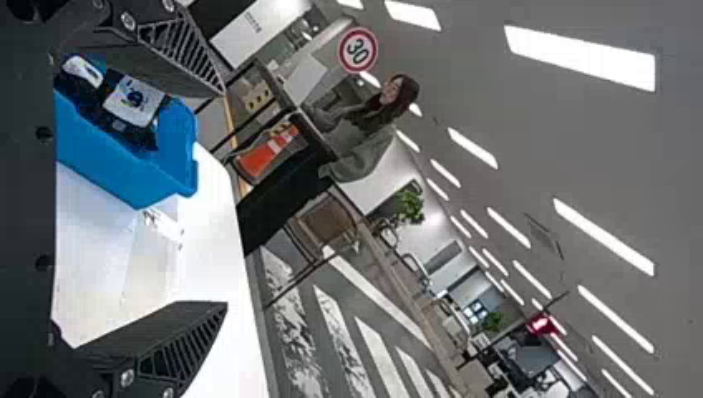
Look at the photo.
How far into the scene is the surface at (675,118), counting from the camera? Answer: I'd estimate 2.15 m.
Estimate the camera's range to the surface at (637,128). Answer: It's 2.44 m away.
What's the depth to the surface at (299,168)? Answer: Somewhere near 2.02 m.
What's the spatial distance between the surface at (153,178) and the surface at (632,30)? Answer: 2.58 m or so.
What's the range from the camera to the surface at (153,178)? Answer: Somewhere near 0.44 m.
What's the camera depth reading for the surface at (632,30)? Answer: Roughly 2.03 m from the viewpoint.
